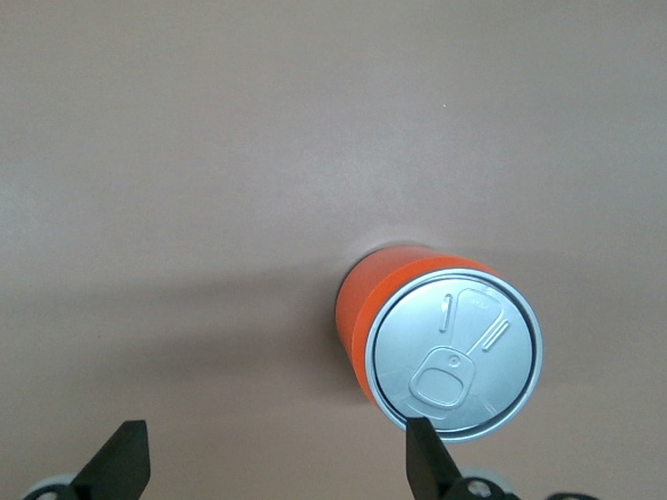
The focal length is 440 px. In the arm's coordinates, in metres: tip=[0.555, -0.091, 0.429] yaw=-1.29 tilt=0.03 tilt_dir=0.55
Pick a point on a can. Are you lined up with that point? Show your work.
Can: pixel (439, 338)
Going straight down, the gripper lands at: (298, 281)
Offset right in the image ≈ 0.132 m
Offset up in the image ≈ -0.029 m
Image right, in the arm's axes = (cos(yaw), sin(yaw)) = (cos(-1.29), sin(-1.29)) = (0.277, -0.961)
Image up, in the arm's axes = (-sin(yaw), cos(yaw)) = (0.961, 0.277)
Move = offset right × image right + offset up × image up = 0.132 × (0.277, -0.961) + (-0.029) × (0.961, 0.277) = (0.009, -0.135) m
New position = tip + move = (0.555, -0.091) + (0.009, -0.135) = (0.564, -0.226) m
Distance to move = √(0.009² + (-0.135)²) = 0.135 m
Lined up (within 0.02 m)? 0.135 ≥ 0.02, so no
